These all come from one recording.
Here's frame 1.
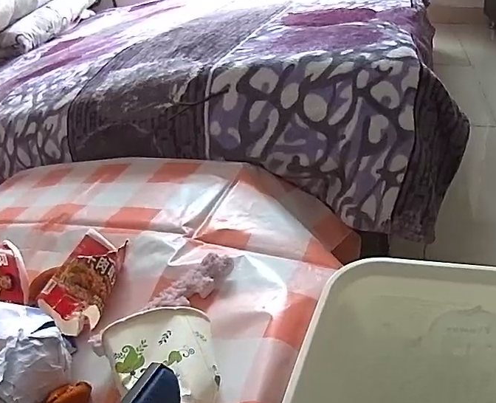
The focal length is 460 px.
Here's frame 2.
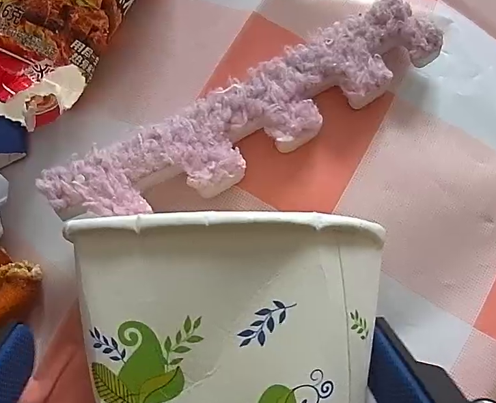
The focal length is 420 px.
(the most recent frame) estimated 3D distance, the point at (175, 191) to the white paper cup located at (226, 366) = 6.5 cm.
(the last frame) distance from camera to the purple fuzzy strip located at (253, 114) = 12.5 cm.
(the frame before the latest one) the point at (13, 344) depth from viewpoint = 29.0 cm.
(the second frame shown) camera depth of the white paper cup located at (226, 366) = 8.3 cm.
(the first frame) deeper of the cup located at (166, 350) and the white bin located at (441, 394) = The white bin.
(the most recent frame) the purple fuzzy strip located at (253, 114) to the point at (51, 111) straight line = 7.1 cm.
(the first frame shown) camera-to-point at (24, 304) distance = 39.3 cm.
